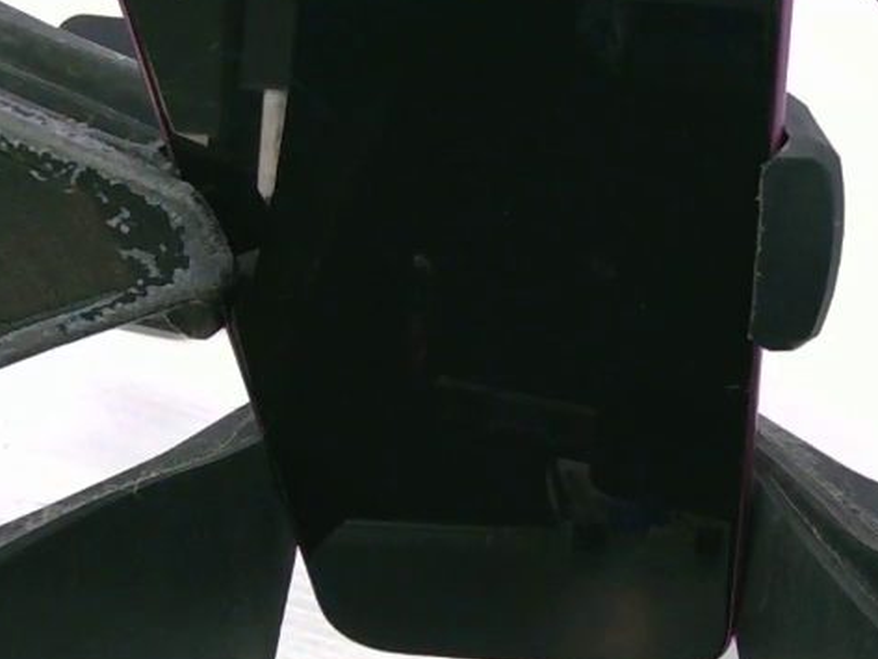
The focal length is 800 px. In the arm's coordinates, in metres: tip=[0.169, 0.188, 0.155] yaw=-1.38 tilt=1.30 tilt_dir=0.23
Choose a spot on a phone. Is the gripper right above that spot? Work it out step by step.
Phone: at (516, 38)
Spot straight below the gripper: (511, 424)
Error right in the picture ≈ 0.011 m
Error up in the picture ≈ 0.019 m
Picture right, in the arm's axes = (cos(yaw), sin(yaw)) = (cos(-1.38), sin(-1.38)) = (0.190, -0.982)
Picture up, in the arm's axes = (-sin(yaw), cos(yaw)) = (0.982, 0.190)
Move = error right * picture right + error up * picture up = 0.011 * (0.190, -0.982) + 0.019 * (0.982, 0.190) = (0.021, -0.007) m
Goal = tip + move = (0.169, 0.188) + (0.021, -0.007) = (0.190, 0.181) m
Distance to move = sqrt(0.021^2 + (-0.007)^2) = 0.022 m
Lined up (within 0.02 m)? 0.022 >= 0.02, so no
